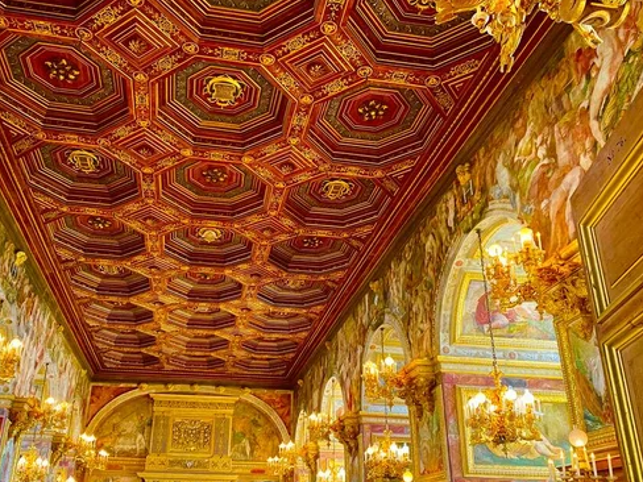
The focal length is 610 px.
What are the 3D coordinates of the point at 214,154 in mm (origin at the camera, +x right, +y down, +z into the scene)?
(-1678, -1347, 9529)

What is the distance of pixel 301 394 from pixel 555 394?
43.7 ft

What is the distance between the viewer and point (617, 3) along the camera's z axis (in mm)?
2473

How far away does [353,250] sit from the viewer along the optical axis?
42.4 feet

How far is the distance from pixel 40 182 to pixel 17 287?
8.66 ft

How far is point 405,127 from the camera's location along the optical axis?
359 inches

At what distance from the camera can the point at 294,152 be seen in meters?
9.51

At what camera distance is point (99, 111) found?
342 inches

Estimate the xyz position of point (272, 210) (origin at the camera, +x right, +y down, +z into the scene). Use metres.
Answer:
(-0.91, -0.57, 11.29)

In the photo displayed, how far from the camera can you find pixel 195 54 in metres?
7.49

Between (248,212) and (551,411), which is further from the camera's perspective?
(248,212)

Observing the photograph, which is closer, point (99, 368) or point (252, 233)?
point (252, 233)

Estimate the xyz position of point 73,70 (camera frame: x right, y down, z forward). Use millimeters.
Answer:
(-3248, -2232, 7907)

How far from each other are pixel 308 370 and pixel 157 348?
5.04m

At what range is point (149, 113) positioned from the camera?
8.61m

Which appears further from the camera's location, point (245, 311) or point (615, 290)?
point (245, 311)

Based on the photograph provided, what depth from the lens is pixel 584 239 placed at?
3.07 metres

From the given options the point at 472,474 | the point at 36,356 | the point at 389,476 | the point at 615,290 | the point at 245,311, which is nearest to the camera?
the point at 615,290

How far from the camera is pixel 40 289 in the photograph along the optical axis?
43.8ft

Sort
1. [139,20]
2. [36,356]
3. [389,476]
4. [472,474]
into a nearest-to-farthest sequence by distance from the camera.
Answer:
[139,20] → [472,474] → [389,476] → [36,356]

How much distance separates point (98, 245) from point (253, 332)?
6.50 metres

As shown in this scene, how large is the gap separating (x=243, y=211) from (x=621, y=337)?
9.23 meters

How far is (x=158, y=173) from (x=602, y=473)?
7.58 m
